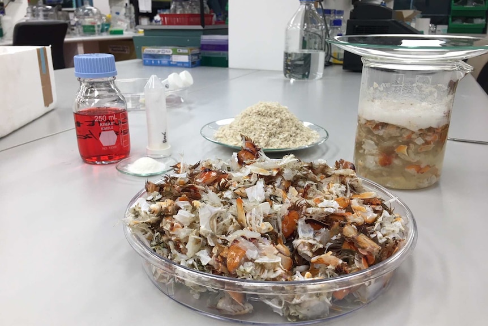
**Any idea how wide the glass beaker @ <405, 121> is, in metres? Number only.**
0.089

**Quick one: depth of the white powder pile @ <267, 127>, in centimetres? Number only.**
65.1

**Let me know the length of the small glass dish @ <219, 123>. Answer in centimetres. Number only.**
15.6

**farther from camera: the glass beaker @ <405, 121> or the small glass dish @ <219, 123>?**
small glass dish

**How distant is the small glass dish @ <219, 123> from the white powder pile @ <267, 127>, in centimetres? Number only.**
9.4

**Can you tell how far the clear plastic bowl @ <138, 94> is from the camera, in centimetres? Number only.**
90.0

